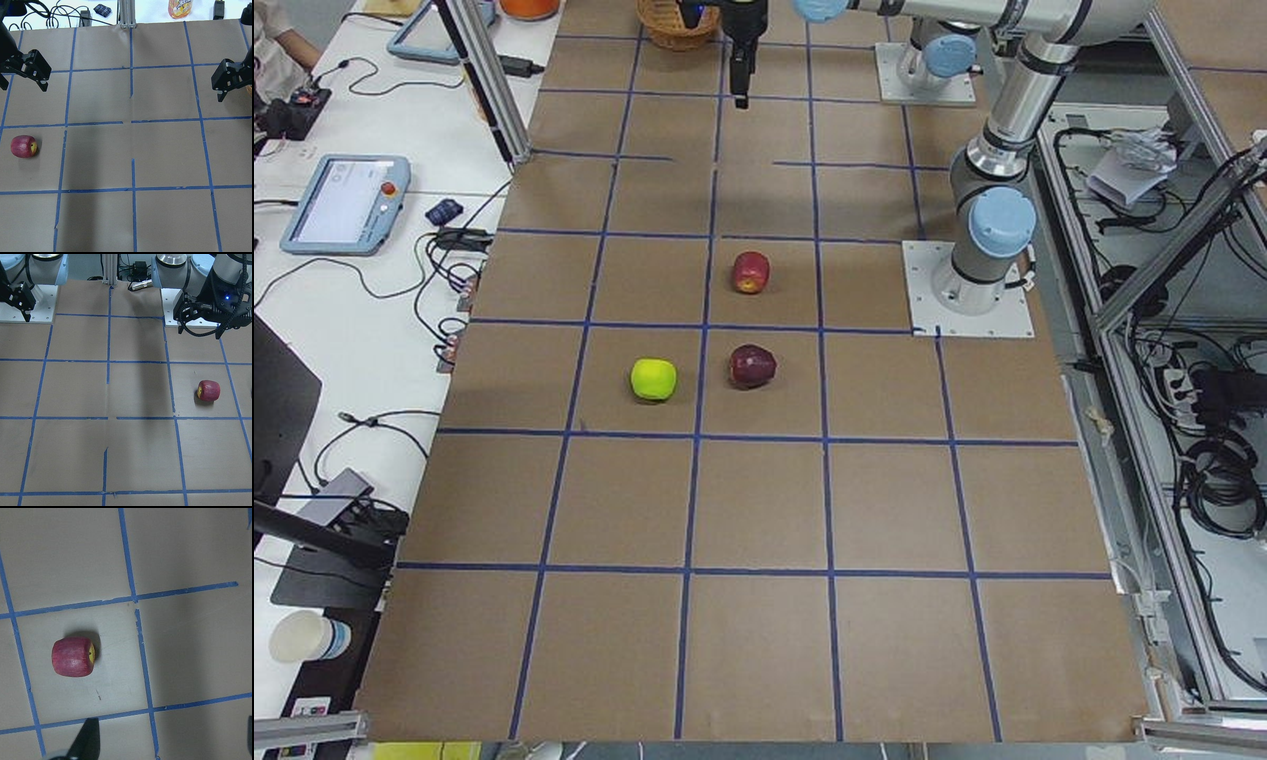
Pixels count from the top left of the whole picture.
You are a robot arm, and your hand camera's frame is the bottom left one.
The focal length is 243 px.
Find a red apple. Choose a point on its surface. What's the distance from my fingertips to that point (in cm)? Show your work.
Where the fingertips would meet: pixel (172, 722), depth ≈ 16.0 cm
Red apple: pixel (73, 657), depth ≈ 42.3 cm
Forward = object depth - fingertip depth = 42.3 - 16.0 = 26.3 cm
Right of the fingertips ≈ -15.1 cm
Down from the fingertips ≈ -1.9 cm
Total distance = √(forward² + right² + down²) = √(26.3² + (-15.1)² + (-1.9)²) = 30.4 cm
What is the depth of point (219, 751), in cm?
54.3
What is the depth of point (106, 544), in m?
0.460
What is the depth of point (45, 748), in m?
0.521
